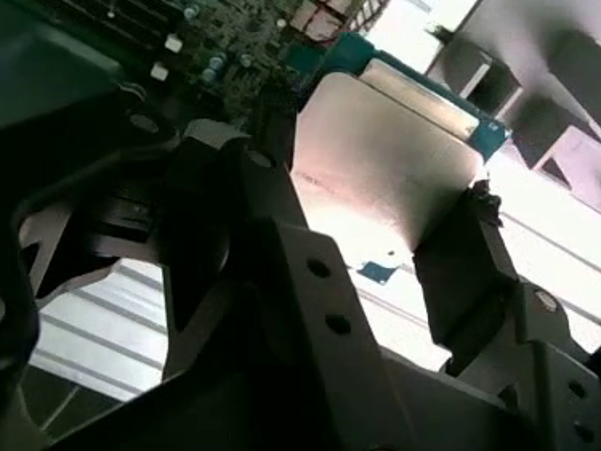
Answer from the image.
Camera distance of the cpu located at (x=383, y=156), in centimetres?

13.9 centimetres

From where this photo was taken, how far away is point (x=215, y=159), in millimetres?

112 millimetres

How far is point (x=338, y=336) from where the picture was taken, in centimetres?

7.7 centimetres

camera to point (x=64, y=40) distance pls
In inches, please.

14.9 inches

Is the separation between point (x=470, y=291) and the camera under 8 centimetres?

no

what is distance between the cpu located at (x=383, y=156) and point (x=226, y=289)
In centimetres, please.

6.0 centimetres

